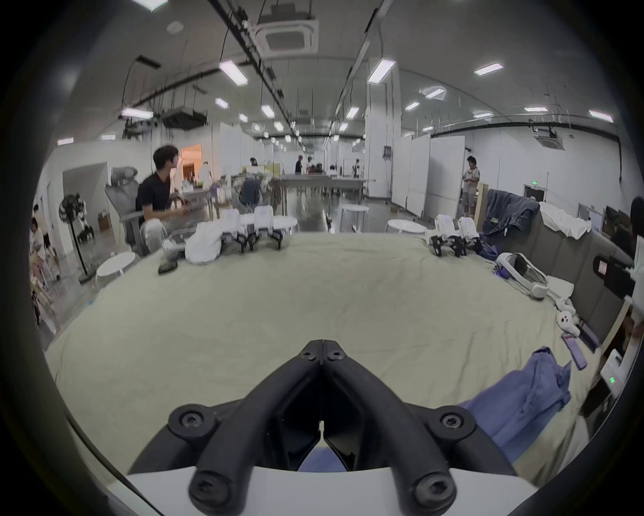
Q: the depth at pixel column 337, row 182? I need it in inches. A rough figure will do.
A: 84in
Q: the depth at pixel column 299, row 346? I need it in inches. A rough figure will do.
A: 14in
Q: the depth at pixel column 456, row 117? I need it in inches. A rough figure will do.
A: 199in
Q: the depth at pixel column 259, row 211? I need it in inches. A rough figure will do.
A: 33in
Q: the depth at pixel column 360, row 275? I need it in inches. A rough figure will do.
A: 24in
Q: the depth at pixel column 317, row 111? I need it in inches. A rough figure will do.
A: 238in
